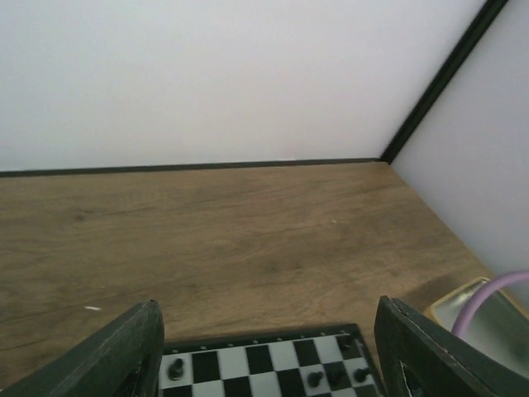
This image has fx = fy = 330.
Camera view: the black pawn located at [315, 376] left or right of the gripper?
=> Confirmed: right.
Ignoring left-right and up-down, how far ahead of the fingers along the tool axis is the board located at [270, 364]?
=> Estimated 7.5 in.
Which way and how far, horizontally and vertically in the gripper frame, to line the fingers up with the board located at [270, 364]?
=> Move 0.1 in right and 10.3 in down.
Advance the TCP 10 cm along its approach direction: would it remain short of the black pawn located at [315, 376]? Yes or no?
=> yes
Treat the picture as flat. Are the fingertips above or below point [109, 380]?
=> In the picture, the fingertips are above point [109, 380].
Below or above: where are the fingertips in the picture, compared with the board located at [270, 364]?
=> In the picture, the fingertips are above the board located at [270, 364].
